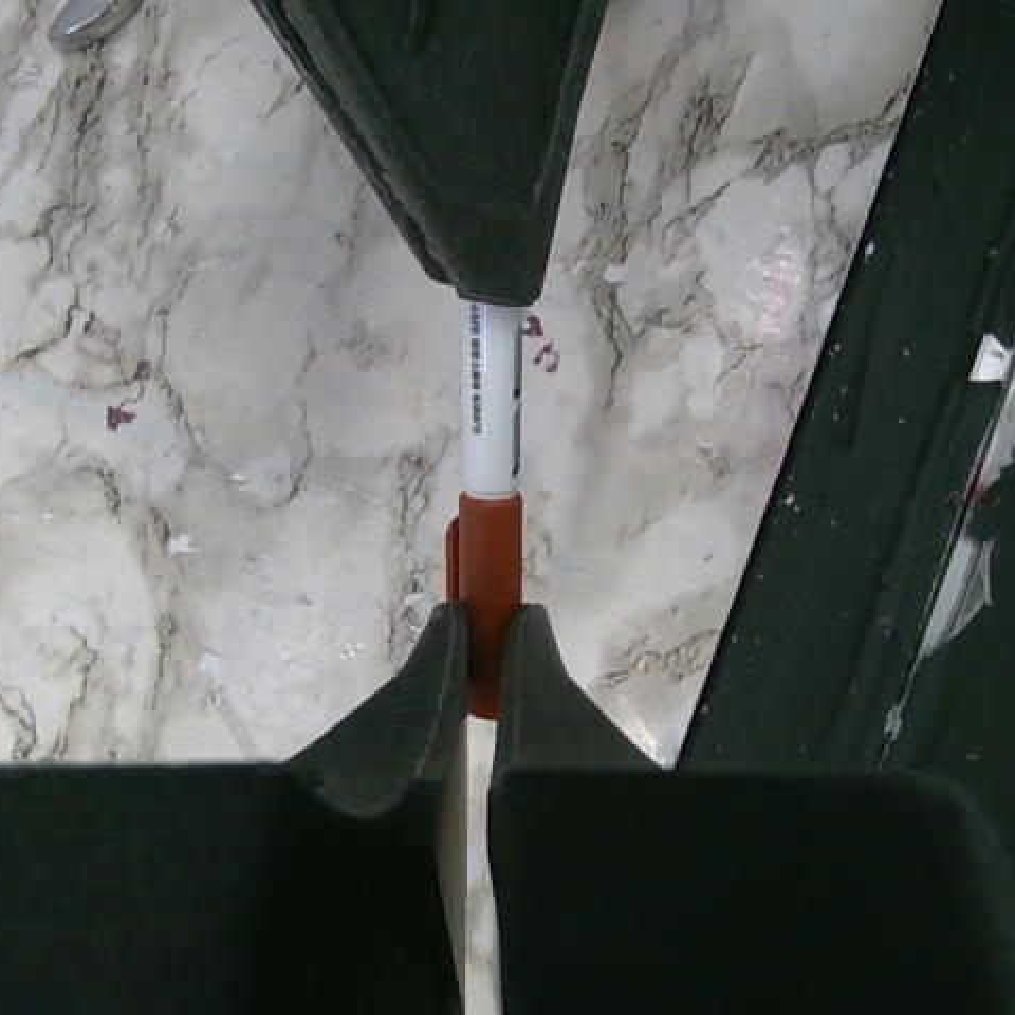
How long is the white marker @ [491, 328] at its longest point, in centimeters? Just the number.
3.1
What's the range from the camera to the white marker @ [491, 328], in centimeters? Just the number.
12.7
